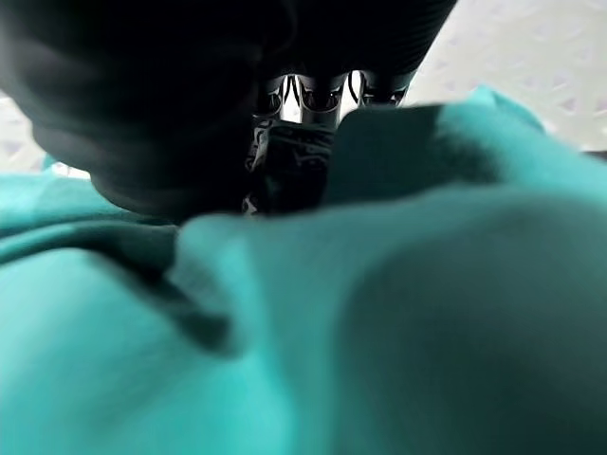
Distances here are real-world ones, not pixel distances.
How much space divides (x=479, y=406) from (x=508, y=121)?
6.8cm

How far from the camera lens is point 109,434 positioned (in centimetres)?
4.4

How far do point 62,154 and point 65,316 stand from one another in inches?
1.80

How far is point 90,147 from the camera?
69 millimetres

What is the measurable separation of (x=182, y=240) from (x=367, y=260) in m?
0.038

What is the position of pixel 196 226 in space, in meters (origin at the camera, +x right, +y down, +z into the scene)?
(-0.020, -0.004, 0.066)

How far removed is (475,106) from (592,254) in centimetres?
5.1

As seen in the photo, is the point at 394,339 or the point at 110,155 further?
the point at 110,155

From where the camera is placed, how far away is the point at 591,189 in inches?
2.18

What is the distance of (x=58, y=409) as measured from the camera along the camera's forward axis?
0.044 meters

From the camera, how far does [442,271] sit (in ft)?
0.166

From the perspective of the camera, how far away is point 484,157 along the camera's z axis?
7.4 centimetres

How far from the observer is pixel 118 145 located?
0.219ft

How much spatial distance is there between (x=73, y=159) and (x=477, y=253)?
0.308ft

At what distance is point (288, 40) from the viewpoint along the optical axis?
0.075 meters

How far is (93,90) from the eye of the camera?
0.176 ft

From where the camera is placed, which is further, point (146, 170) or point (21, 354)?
point (146, 170)

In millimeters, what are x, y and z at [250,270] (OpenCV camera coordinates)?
(-7, 5, 55)

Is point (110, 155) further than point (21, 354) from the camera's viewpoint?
Yes

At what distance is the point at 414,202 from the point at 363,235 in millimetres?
16

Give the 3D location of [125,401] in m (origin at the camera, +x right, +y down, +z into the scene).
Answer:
(-0.025, 0.025, 0.046)
